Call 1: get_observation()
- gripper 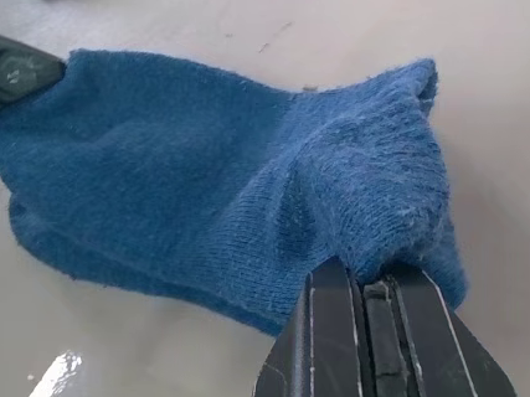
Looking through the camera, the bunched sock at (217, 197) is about 15.0 centimeters away.
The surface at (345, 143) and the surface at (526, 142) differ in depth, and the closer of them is the surface at (345, 143).
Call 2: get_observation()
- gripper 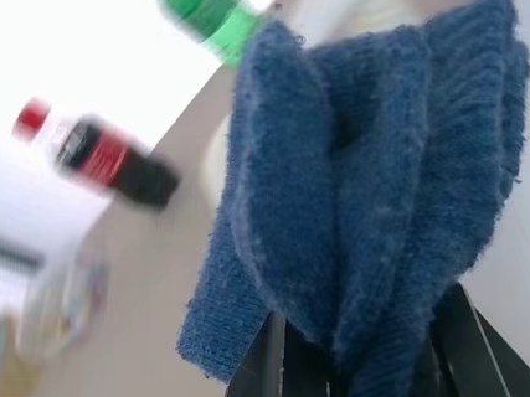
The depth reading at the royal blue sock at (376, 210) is 6.2 centimeters.
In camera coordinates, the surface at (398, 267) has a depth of 6.1 centimeters.
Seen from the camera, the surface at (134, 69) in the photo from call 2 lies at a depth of 70.8 centimeters.
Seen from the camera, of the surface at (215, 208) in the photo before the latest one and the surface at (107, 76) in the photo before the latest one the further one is the surface at (107, 76) in the photo before the latest one.
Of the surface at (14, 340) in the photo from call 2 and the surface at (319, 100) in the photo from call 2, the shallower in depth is the surface at (319, 100) in the photo from call 2.
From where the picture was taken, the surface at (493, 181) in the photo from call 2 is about 6.4 centimeters away.
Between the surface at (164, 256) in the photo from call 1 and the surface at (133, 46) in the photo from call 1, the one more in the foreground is the surface at (164, 256) in the photo from call 1.
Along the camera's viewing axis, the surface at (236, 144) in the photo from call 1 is 16.2 centimeters out.
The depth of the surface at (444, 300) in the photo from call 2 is 6.6 centimeters.
